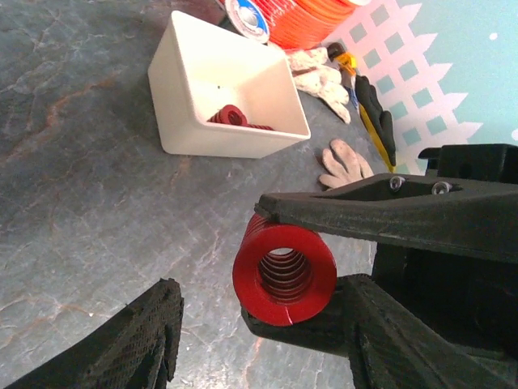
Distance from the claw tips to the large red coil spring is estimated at 16 millimeters.
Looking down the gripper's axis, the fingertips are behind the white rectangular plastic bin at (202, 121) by 179 millimeters.
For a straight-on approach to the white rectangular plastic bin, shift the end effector 61 millimeters to the left and 23 millimeters up.
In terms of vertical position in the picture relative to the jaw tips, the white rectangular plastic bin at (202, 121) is further up.
